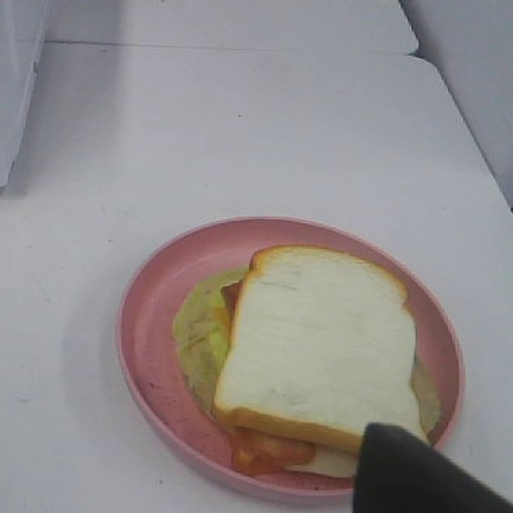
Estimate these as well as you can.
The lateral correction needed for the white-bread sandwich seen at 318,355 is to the right.
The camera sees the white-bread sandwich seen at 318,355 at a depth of 380 mm.
